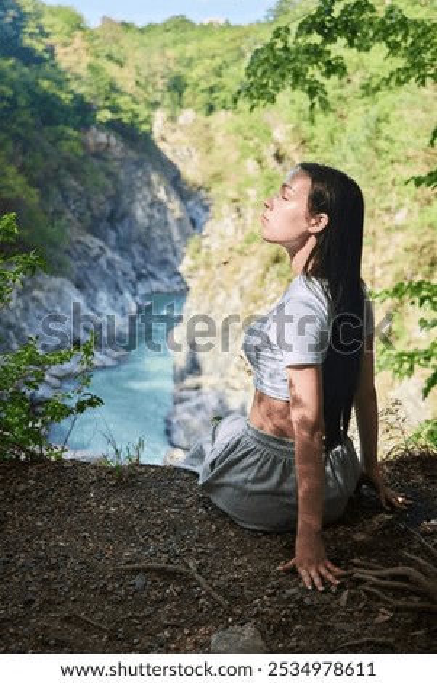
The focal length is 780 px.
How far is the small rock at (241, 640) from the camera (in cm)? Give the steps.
Edges: (210, 644), (265, 644)
Actual size ≈ 14.6 cm
Size in pixels = 265 - 210 = 55 px
Distance from the camera = focal length * actual size / size in pixels = 780 * 14.6 / 55 = 207.1 cm
